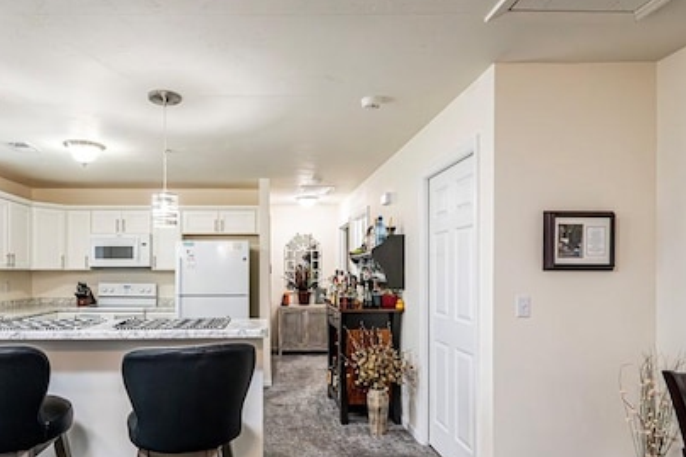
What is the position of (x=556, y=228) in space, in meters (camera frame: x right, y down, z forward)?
(1.05, 0.02, 2.58)

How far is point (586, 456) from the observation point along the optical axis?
2543mm

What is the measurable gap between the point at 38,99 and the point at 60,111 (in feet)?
0.69

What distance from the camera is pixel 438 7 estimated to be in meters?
2.03

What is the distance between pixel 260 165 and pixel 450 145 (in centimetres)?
207

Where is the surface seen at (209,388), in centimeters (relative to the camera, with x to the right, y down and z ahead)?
(-51, 61, 164)

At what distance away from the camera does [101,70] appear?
2.32 meters

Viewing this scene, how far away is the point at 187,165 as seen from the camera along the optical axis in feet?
14.4

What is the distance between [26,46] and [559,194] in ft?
9.03

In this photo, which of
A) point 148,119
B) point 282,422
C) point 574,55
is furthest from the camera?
point 282,422

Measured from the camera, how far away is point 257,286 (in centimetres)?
552

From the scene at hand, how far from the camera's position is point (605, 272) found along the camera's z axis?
8.63ft

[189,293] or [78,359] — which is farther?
[189,293]

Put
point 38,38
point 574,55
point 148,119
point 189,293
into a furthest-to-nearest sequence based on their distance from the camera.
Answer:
point 189,293, point 148,119, point 574,55, point 38,38

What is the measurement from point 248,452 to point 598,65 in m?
2.70

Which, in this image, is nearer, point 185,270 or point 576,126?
point 576,126

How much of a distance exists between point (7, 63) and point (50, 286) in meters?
3.85

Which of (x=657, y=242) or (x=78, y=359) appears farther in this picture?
(x=657, y=242)

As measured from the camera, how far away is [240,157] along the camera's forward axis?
4195mm

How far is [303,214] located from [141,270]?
2.85 meters

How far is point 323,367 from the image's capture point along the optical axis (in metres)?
5.95

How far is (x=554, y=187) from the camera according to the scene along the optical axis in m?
2.64

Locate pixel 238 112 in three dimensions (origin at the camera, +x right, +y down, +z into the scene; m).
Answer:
(-0.72, -0.77, 3.08)
